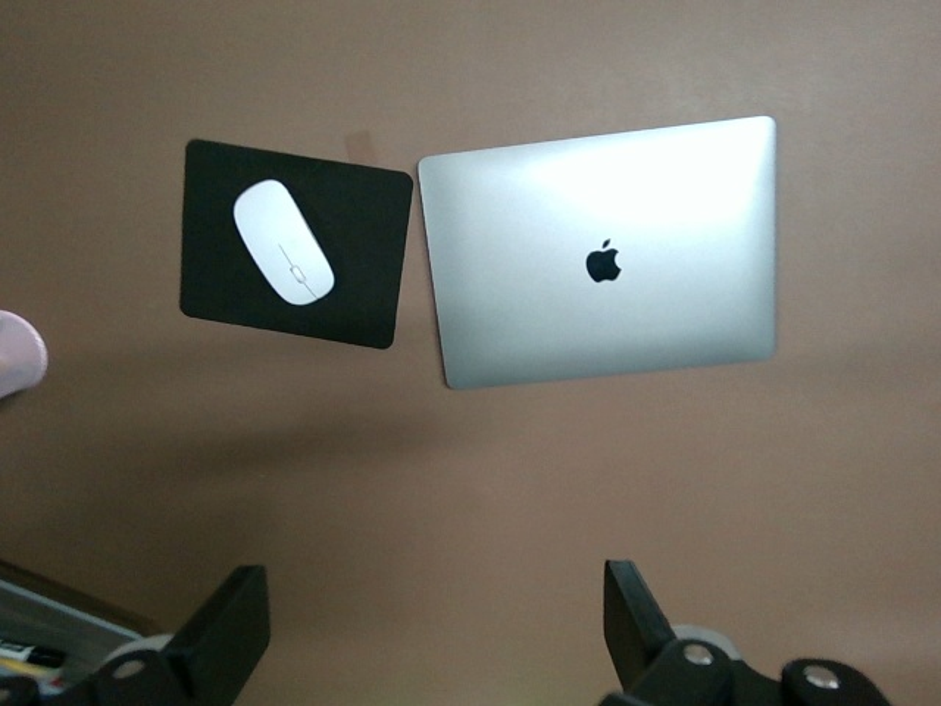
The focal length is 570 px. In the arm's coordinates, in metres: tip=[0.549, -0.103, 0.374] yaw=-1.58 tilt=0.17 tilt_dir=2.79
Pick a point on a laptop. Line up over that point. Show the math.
Laptop: at (596, 256)
Going straight down, the gripper lands at: (486, 326)
Gap right in the picture ≈ 0.097 m
Gap up in the picture ≈ 0.062 m
Picture right, in the arm's axes = (cos(yaw), sin(yaw)) = (cos(-1.58), sin(-1.58)) = (-0.009, -1.000)
Picture up, in the arm's axes = (-sin(yaw), cos(yaw)) = (1.000, -0.009)
Move = gap right * picture right + gap up * picture up = 0.097 * (-0.009, -1.000) + 0.062 * (1.000, -0.009) = (0.061, -0.098) m
New position = tip + move = (0.549, -0.103) + (0.061, -0.098) = (0.610, -0.201) m
Length of the move = sqrt(0.061^2 + (-0.098)^2) = 0.115 m
Lined up to begin with (within 0.02 m)? 0.115 >= 0.02, so no
